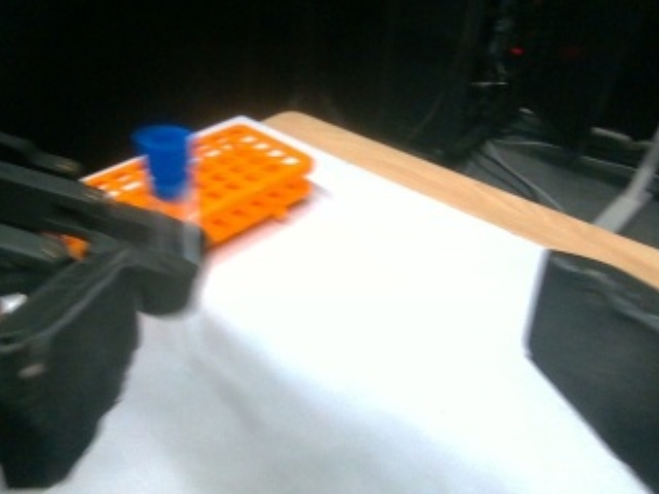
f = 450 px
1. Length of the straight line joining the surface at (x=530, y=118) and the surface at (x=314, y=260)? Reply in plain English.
The vector from the surface at (x=530, y=118) to the surface at (x=314, y=260) has a length of 1983 mm.
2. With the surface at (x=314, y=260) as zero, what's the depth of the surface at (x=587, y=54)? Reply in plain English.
The surface at (x=587, y=54) is more remote from the camera than the surface at (x=314, y=260) by 1156 mm.
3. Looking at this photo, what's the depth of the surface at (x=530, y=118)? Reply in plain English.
The range from the camera to the surface at (x=530, y=118) is 2063 mm.
